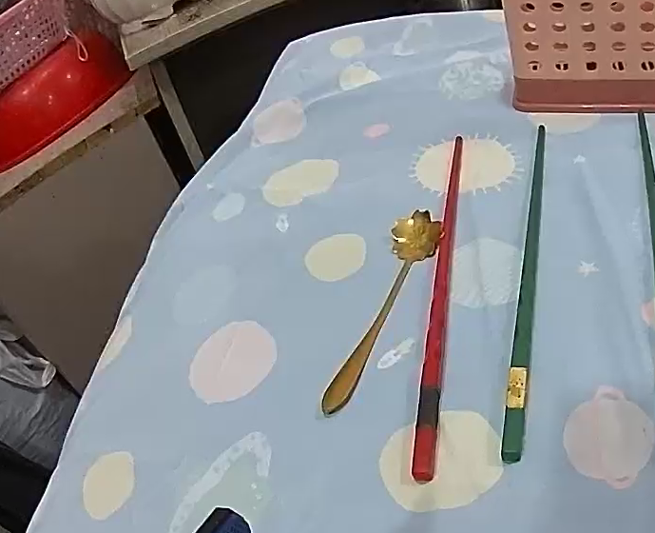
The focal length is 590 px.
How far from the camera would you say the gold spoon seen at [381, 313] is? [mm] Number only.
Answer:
275
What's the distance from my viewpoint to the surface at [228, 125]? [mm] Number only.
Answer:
798
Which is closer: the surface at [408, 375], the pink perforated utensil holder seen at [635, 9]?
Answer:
surface at [408, 375]
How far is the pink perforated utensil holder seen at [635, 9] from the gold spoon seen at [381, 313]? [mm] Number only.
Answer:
246
